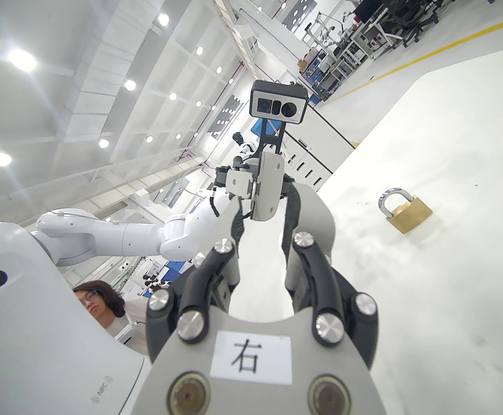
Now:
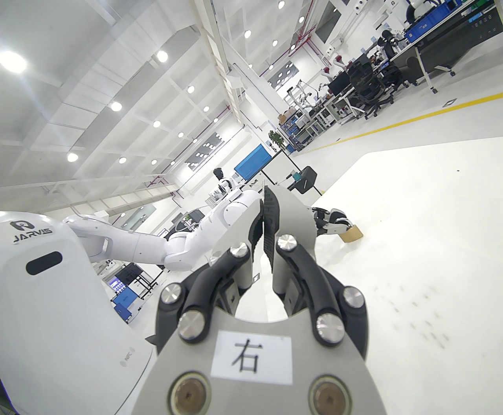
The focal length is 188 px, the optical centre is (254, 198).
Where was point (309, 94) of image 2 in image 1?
[332, 28]
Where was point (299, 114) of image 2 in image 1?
[322, 55]
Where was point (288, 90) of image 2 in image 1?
[306, 28]
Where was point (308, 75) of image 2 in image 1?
[329, 5]
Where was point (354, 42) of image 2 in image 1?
out of view
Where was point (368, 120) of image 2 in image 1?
[408, 48]
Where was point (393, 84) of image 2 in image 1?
[435, 1]
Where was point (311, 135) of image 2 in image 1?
[338, 78]
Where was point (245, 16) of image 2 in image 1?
out of view
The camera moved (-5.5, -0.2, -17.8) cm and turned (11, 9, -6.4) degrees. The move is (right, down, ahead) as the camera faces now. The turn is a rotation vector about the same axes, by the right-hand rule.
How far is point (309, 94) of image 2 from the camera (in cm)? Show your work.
In image 1: (332, 28)
Lens distortion: too large to triangulate
Depth ≈ 598.1 cm
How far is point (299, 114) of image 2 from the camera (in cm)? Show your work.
In image 1: (322, 55)
Lens distortion: too large to triangulate
Depth ≈ 613.3 cm
